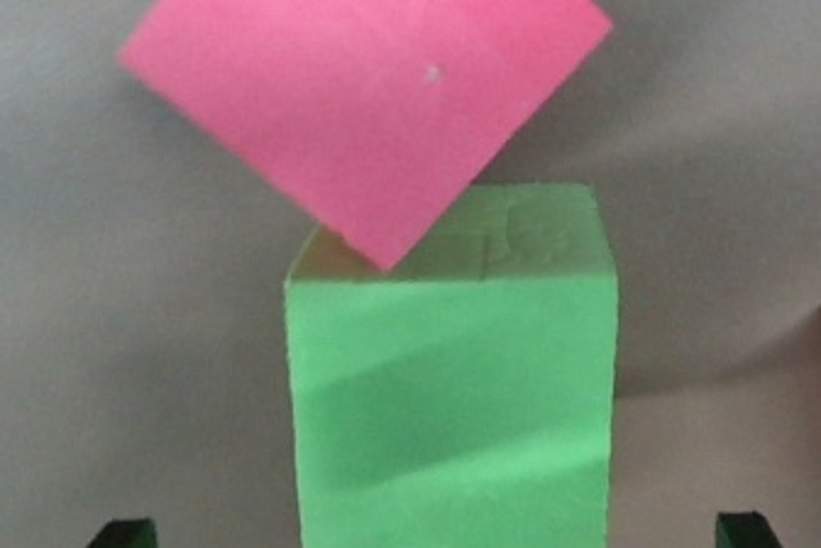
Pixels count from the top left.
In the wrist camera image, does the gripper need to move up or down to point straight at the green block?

Up

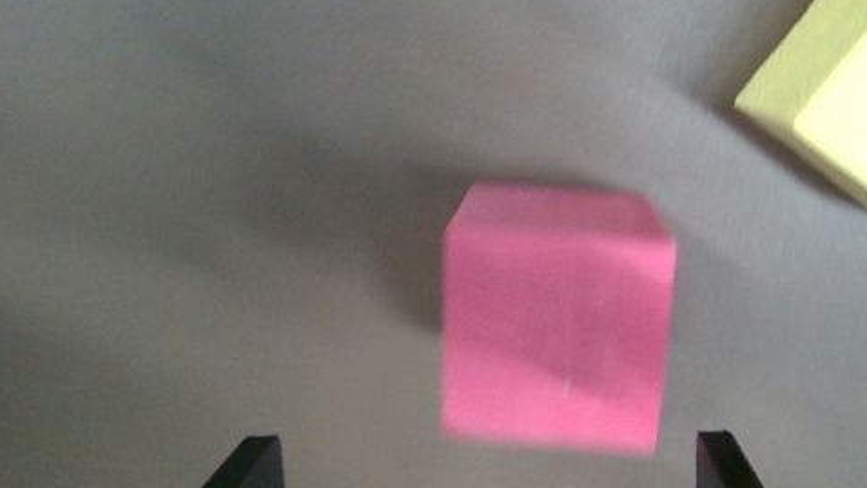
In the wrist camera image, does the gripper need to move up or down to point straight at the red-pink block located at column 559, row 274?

Up

